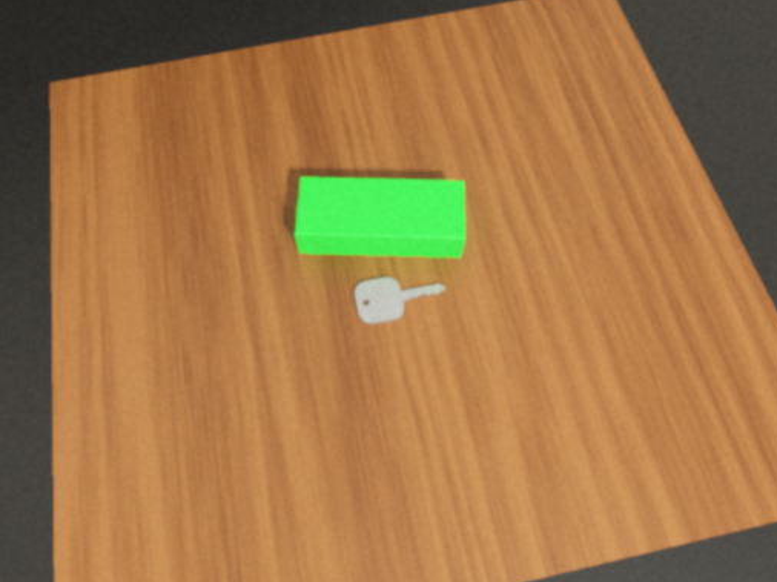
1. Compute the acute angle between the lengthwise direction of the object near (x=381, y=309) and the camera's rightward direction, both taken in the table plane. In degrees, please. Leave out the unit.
12
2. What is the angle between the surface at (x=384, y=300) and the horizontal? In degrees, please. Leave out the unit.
0
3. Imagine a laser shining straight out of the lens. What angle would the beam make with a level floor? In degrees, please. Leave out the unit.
67
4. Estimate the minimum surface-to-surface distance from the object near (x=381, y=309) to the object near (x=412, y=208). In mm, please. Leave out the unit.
16
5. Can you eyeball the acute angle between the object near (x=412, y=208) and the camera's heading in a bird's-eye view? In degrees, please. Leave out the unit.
90
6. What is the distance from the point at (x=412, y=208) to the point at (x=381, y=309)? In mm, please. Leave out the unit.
63
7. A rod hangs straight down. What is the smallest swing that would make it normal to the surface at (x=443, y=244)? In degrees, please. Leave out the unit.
88
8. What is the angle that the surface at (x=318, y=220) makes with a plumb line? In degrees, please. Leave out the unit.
90
